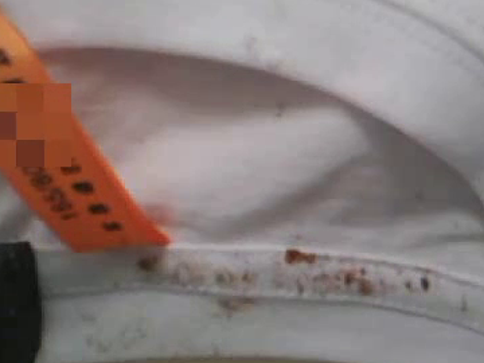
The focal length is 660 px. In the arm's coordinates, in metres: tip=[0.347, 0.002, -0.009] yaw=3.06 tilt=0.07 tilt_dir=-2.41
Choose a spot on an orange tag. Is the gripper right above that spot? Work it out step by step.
Orange tag: at (34, 139)
Spot straight below the gripper: (302, 279)
Offset right in the image ~ -0.042 m
Offset up in the image ~ 0.032 m
Image right, in the arm's axes = (cos(yaw), sin(yaw)) = (cos(3.06), sin(3.06)) = (-0.997, 0.082)
Image up, in the arm's axes = (-sin(yaw), cos(yaw)) = (-0.082, -0.997)
Move = offset right * image right + offset up * image up = -0.042 * (-0.997, 0.082) + 0.032 * (-0.082, -0.997) = (0.039, -0.035) m
Target = tip + move = (0.347, 0.002) + (0.039, -0.035) = (0.386, -0.033) m
Distance to move = sqrt(0.039**2 + (-0.035)**2) = 0.052 m
Lined up (within 0.02 m)? 0.052 >= 0.02, so no
